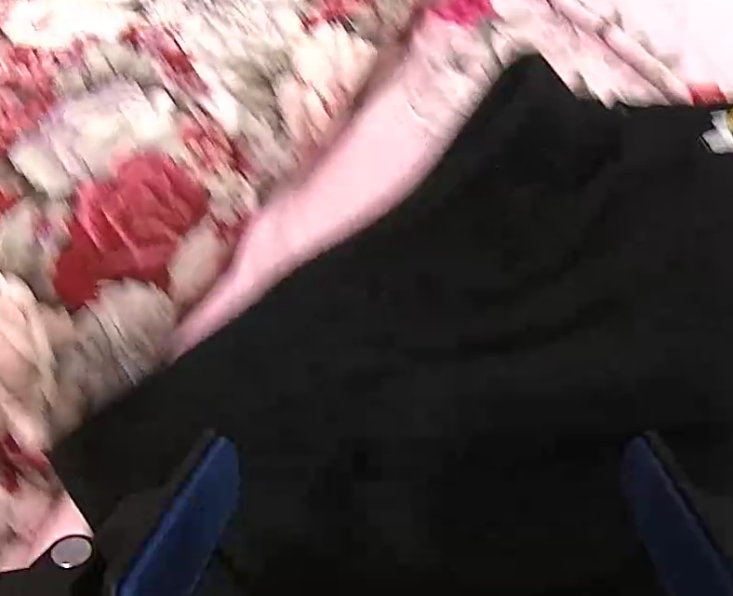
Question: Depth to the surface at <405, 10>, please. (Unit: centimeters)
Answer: approximately 36.2 cm

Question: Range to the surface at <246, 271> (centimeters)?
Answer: approximately 28.0 cm

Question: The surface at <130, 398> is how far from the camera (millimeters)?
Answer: approximately 222 mm

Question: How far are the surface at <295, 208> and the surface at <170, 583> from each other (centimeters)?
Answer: approximately 24.1 cm

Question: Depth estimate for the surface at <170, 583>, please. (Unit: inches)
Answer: approximately 3.3 in

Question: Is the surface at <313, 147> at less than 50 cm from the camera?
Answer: yes

